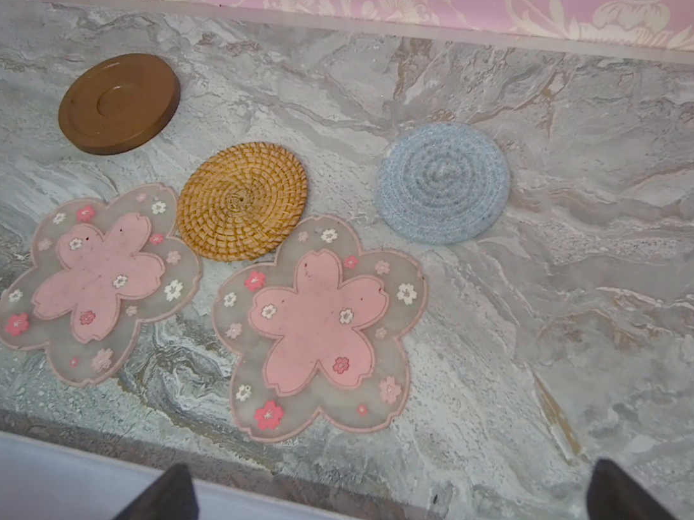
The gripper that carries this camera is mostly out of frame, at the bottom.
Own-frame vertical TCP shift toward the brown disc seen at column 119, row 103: up
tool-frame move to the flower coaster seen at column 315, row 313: left 5 cm; down 9 cm; forward 19 cm
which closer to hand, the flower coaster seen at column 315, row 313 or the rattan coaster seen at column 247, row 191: the flower coaster
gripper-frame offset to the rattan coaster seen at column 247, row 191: left 12 cm; down 3 cm; forward 27 cm
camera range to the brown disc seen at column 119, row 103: 40 cm
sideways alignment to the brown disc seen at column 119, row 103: left 25 cm
